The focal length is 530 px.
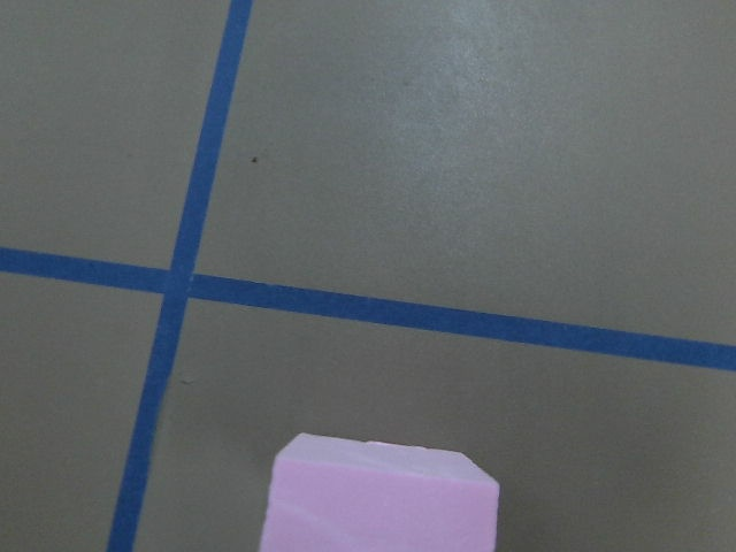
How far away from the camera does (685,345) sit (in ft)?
0.693

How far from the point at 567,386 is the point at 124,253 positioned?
18.7 centimetres

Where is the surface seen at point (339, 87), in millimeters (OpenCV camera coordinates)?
(-12, -82, 232)

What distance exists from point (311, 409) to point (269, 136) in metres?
0.116

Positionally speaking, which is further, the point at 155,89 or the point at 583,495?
the point at 155,89

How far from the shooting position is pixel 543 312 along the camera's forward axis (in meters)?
0.214

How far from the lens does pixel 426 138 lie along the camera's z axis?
0.228 meters

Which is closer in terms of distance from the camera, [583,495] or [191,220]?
[583,495]

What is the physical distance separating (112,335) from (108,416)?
0.032 meters

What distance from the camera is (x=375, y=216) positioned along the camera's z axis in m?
0.222

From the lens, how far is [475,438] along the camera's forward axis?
205mm

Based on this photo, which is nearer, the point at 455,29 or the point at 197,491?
the point at 197,491

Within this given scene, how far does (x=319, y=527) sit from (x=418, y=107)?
0.555ft

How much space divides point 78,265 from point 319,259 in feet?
0.326

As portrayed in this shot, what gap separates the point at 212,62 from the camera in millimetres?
235

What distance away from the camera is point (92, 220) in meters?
0.222

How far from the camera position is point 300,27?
23.8 centimetres

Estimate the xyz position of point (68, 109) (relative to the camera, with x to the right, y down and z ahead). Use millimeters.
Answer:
(-131, -72, 231)

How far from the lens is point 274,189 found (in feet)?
0.735

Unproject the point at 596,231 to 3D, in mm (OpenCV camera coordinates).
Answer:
(94, -18, 220)

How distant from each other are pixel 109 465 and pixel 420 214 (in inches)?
6.20
